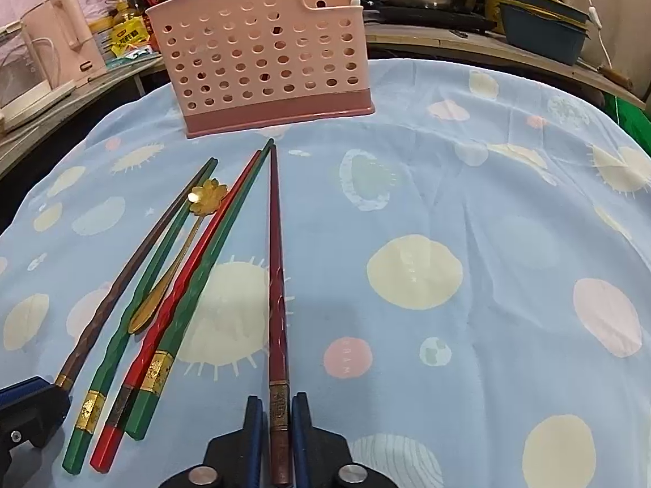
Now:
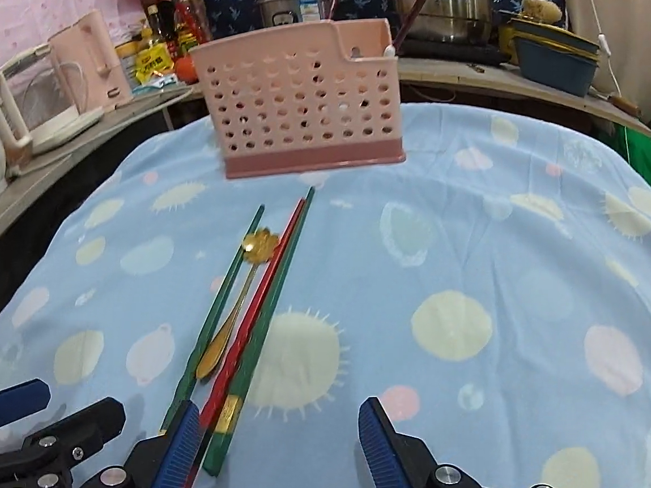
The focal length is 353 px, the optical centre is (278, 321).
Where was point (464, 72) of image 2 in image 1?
[445, 36]
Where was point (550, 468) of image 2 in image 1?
[535, 439]
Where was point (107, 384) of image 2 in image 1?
[47, 347]
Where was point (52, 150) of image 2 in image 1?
[24, 125]
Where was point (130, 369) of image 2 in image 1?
[70, 329]
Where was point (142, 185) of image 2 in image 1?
[104, 150]
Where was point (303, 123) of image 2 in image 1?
[263, 76]
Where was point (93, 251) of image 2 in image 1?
[50, 217]
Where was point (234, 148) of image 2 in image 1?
[193, 105]
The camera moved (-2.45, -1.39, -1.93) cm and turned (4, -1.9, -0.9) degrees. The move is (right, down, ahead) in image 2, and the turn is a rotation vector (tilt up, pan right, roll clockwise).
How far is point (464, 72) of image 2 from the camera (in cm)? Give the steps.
In image 1: (445, 36)
Lens distortion: too large to triangulate
Depth ≈ 49.0 cm
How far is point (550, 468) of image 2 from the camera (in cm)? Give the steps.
In image 1: (535, 439)
Lens distortion: too large to triangulate
Depth ≈ 11.1 cm
